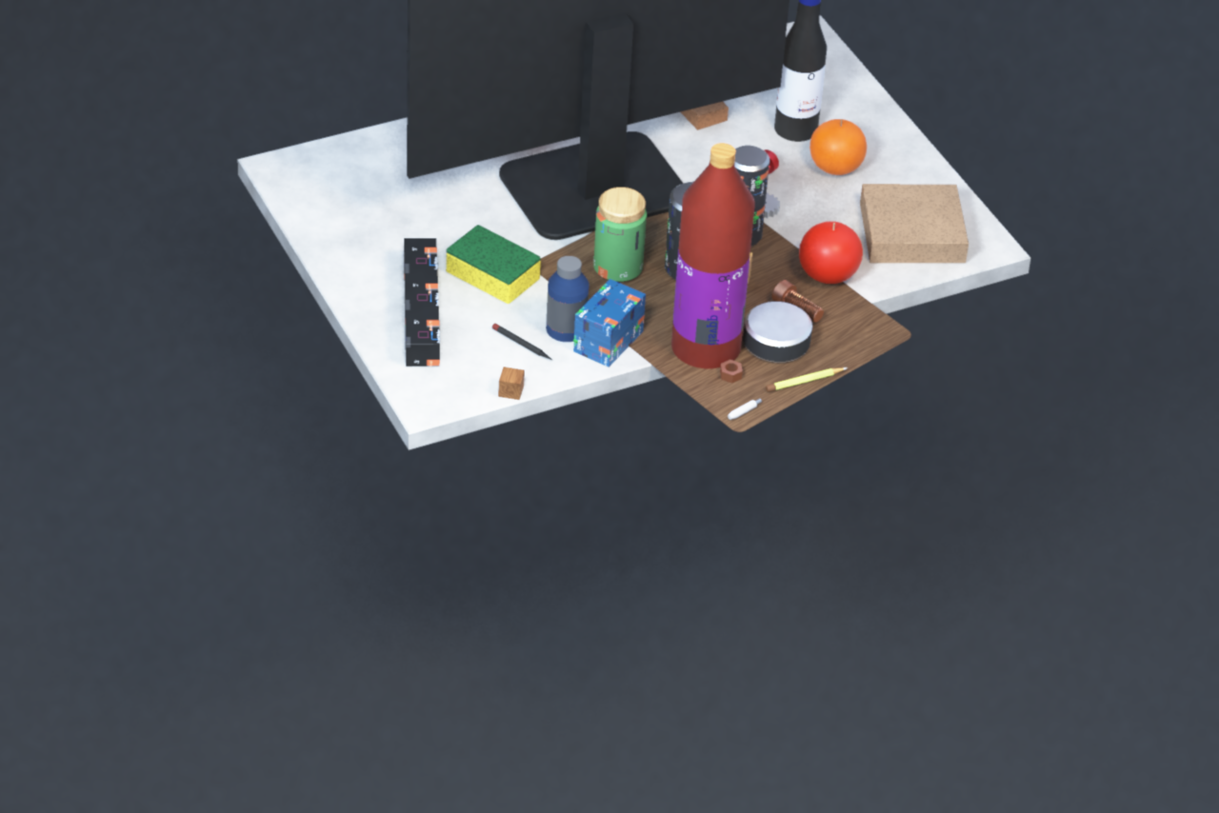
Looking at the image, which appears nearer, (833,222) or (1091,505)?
(833,222)

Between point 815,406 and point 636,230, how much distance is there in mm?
996

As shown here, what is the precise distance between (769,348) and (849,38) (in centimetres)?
182.4

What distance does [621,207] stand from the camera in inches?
165.19

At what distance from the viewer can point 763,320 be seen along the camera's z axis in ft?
13.664

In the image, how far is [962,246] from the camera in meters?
4.301

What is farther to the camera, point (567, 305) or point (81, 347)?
point (81, 347)

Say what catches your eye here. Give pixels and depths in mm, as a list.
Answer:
- bolt (795, 299): 4216 mm
- can (777, 331): 4150 mm

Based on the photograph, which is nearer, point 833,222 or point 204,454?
point 833,222

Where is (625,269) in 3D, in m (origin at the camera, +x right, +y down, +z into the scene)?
(0.020, -0.175, 4.242)

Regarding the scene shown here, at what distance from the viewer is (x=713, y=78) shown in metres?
4.364

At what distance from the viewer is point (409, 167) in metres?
4.232

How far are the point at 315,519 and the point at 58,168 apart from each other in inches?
37.04

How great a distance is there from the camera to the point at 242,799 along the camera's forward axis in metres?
4.491

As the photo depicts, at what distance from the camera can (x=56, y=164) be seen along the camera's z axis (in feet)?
18.011

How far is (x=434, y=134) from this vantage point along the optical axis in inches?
165.97

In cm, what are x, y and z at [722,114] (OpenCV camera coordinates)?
(15.4, -39.7, 451.1)

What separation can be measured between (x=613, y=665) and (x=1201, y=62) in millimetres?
1829
